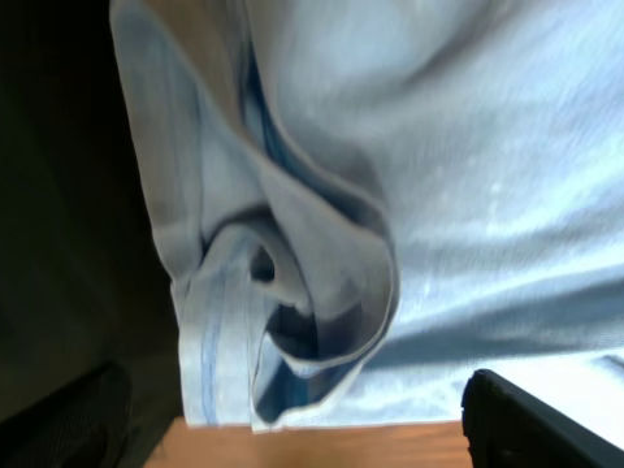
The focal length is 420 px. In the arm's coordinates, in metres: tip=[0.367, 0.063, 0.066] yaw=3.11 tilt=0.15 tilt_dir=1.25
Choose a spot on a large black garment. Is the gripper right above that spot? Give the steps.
Large black garment: pixel (26, 284)
Spot straight below the gripper: (304, 257)
Gap right in the image: about -0.102 m
Gap up in the image: about -0.021 m
Image right, in the arm's axes = (cos(yaw), sin(yaw)) = (cos(3.11), sin(3.11)) = (-1.000, 0.032)
Image up, in the arm's axes = (-sin(yaw), cos(yaw)) = (-0.032, -1.000)
Move = gap right * image right + gap up * image up = -0.102 * (-1.000, 0.032) + (-0.021) * (-0.032, -1.000) = (0.103, 0.018) m
New position = tip + move = (0.367, 0.063) + (0.103, 0.018) = (0.470, 0.081) m
Distance to move = sqrt(0.103^2 + 0.018^2) = 0.105 m
Lined up (within 0.02 m)? 0.105 >= 0.02, so no
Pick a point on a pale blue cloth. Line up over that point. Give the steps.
Pale blue cloth: pixel (332, 194)
Spot straight below the gripper: (304, 257)
Gap right in the image: about 0.007 m
Gap up in the image: about 0.020 m
Image right, in the arm's axes = (cos(yaw), sin(yaw)) = (cos(3.11), sin(3.11)) = (-1.000, 0.032)
Image up, in the arm's axes = (-sin(yaw), cos(yaw)) = (-0.032, -1.000)
Move = gap right * image right + gap up * image up = 0.007 * (-1.000, 0.032) + 0.020 * (-0.032, -1.000) = (-0.008, -0.020) m
New position = tip + move = (0.367, 0.063) + (-0.008, -0.020) = (0.359, 0.043) m
Distance to move = sqrt((-0.008)^2 + (-0.020)^2) = 0.022 m
Lined up before moving (within 0.02 m)? 0.022 >= 0.02, so no
